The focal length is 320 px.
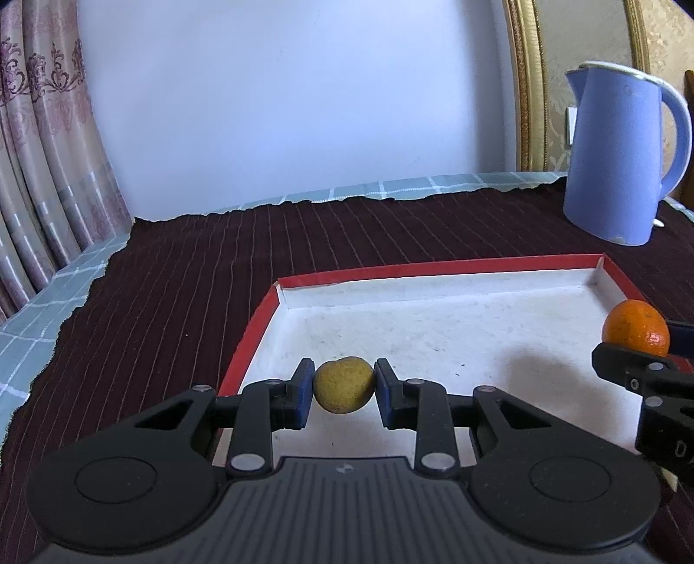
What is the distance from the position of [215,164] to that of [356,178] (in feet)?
1.29

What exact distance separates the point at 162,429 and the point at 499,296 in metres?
0.26

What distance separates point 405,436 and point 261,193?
2.632ft

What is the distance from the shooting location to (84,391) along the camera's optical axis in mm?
233

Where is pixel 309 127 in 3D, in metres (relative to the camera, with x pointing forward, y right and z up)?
(0.728, -0.088, 0.399)

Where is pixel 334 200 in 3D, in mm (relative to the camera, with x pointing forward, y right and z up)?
(497, -16, 139)

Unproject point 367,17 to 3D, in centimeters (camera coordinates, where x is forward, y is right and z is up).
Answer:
(54.3, 5.2, 61.8)

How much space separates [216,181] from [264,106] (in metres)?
0.26

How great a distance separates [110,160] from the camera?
810 mm

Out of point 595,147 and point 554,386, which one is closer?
point 554,386

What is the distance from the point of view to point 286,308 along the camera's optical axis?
0.28 metres

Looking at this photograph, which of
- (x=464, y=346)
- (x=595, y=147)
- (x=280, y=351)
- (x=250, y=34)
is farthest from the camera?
(x=250, y=34)

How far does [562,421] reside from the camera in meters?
0.07

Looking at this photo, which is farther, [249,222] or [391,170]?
[391,170]

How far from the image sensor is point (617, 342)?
11.5 cm

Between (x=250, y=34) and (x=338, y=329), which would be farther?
(x=250, y=34)

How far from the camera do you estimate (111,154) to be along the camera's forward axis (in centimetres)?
79.8

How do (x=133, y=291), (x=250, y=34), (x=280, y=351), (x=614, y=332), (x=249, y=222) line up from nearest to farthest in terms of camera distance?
(x=614, y=332) < (x=280, y=351) < (x=133, y=291) < (x=249, y=222) < (x=250, y=34)

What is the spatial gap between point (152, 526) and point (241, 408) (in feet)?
0.15

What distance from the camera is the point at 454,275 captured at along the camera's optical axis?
0.26 meters

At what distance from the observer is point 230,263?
0.39 metres

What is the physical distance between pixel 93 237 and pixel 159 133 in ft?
1.35

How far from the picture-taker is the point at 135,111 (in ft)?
2.33
